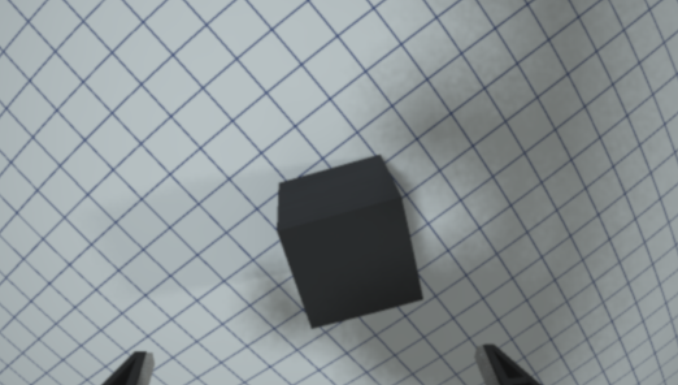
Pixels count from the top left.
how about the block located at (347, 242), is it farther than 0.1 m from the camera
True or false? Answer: true
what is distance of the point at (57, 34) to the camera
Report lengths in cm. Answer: 18.7 cm
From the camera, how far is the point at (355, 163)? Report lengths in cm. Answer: 21.9 cm
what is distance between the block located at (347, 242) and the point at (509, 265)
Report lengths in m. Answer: 0.105 m
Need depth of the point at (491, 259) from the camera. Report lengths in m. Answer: 0.247 m
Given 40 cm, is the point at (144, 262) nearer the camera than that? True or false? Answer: true
